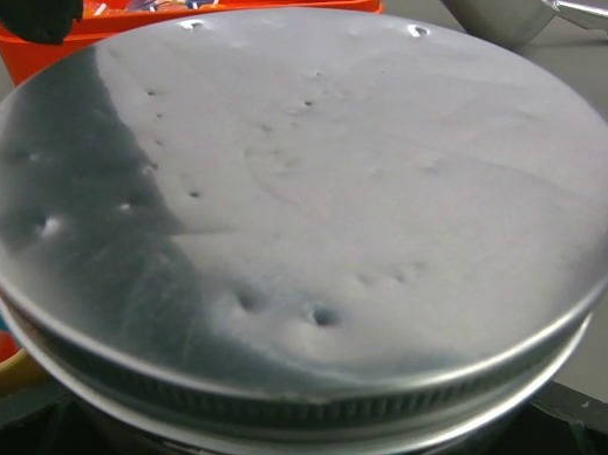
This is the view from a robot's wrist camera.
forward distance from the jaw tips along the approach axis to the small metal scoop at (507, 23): 240 mm
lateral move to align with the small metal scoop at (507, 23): 137 mm right
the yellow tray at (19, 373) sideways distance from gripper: 58 mm left
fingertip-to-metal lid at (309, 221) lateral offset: 1 mm right
